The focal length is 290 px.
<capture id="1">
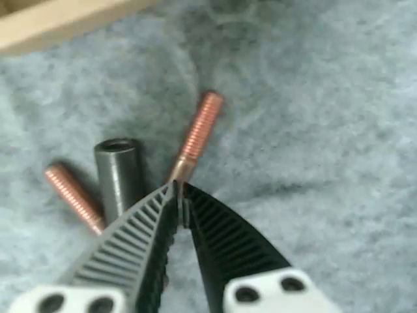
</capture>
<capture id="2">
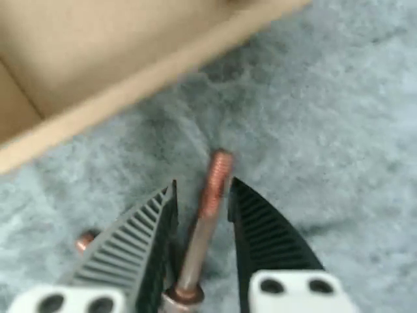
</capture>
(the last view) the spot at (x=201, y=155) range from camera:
12.3 cm.
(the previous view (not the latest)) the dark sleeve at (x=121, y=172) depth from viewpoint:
11.8 cm.
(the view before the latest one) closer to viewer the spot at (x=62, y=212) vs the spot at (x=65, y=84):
The spot at (x=65, y=84).
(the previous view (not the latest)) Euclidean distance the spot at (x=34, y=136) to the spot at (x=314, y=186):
12.3 cm.
